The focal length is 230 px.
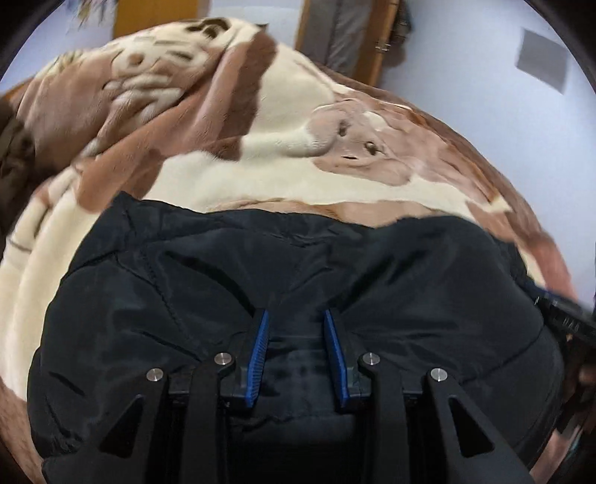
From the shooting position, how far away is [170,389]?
61 millimetres

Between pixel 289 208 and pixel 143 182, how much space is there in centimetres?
21.4

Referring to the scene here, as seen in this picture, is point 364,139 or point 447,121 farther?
point 447,121

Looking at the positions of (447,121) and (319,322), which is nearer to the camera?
(319,322)

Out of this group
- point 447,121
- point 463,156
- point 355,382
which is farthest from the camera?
point 447,121

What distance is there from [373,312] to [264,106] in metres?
0.389

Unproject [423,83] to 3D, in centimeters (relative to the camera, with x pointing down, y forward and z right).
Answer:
(-150.5, 133.0, 112.6)

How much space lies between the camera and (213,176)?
0.909ft

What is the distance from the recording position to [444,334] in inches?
4.49

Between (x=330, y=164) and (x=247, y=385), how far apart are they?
36.8 cm

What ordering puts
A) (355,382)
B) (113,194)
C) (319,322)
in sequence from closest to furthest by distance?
(355,382) → (319,322) → (113,194)

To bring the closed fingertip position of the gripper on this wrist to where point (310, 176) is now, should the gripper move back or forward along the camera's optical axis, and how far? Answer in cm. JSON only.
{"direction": "forward", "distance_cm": 19.8}

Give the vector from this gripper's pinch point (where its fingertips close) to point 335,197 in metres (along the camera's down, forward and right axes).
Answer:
(-0.114, 0.169, 0.055)

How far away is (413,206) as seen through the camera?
312mm

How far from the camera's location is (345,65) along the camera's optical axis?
2084mm

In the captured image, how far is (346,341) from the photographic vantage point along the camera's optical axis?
8.8 centimetres

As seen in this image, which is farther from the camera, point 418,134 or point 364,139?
point 418,134

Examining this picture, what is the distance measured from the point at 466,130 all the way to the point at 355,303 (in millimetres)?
1755

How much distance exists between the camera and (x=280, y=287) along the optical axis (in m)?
0.135

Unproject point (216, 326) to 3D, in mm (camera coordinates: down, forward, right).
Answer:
(40, 119, -44)

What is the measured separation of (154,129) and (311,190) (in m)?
0.291

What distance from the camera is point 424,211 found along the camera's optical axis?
31.0 cm

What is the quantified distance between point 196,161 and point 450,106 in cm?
186.8

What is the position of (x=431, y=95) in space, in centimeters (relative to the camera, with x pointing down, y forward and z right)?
(-132.6, 129.6, 113.8)

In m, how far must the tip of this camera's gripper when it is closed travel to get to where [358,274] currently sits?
0.047

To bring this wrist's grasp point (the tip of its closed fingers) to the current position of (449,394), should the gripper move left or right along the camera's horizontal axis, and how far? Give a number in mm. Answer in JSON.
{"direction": "right", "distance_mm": 50}

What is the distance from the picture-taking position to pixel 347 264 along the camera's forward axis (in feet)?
0.469
